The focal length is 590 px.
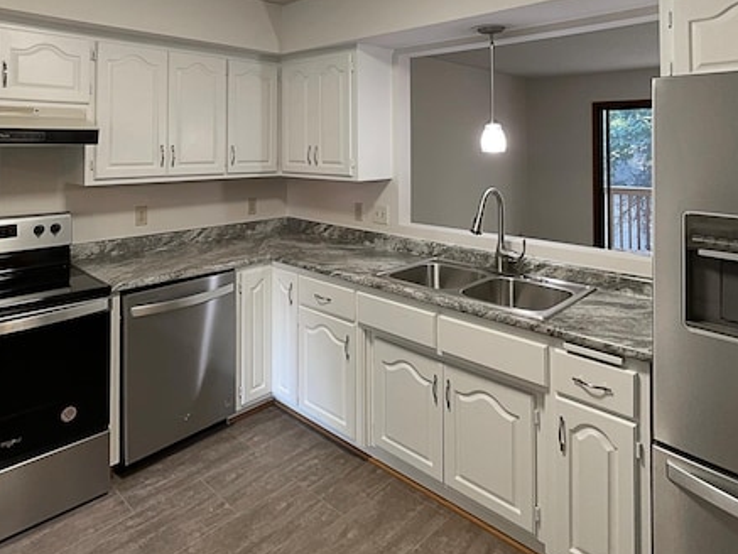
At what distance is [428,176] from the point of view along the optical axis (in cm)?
484

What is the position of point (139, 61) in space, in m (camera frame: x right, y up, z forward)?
(-1.16, 1.09, 2.92)

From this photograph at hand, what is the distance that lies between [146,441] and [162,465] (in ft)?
0.60

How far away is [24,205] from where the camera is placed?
2828 millimetres

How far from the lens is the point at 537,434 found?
2.15 meters

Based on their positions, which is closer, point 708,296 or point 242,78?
point 708,296

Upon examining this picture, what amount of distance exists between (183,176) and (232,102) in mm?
554

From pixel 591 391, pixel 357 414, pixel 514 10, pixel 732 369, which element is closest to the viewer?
pixel 732 369

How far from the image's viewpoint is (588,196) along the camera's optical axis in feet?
20.1

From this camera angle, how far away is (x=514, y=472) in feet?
7.36

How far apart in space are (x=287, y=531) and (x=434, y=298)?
1.12 m

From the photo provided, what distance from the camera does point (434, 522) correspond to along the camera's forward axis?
2.47m

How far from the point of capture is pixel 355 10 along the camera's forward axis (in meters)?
2.99

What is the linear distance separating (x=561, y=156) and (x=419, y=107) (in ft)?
7.59

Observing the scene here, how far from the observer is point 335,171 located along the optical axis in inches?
131

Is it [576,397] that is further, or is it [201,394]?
[201,394]

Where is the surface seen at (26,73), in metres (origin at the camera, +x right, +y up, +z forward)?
(-1.50, 0.89, 2.49)

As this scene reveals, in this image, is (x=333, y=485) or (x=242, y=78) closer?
(x=333, y=485)

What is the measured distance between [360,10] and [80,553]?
273 cm

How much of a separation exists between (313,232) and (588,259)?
6.20 ft

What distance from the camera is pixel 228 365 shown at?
311 cm

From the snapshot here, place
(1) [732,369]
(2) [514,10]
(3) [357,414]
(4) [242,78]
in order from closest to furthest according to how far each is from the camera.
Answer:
1. (1) [732,369]
2. (2) [514,10]
3. (3) [357,414]
4. (4) [242,78]

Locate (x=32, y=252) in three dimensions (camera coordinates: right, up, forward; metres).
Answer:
(-1.62, 0.12, 2.75)
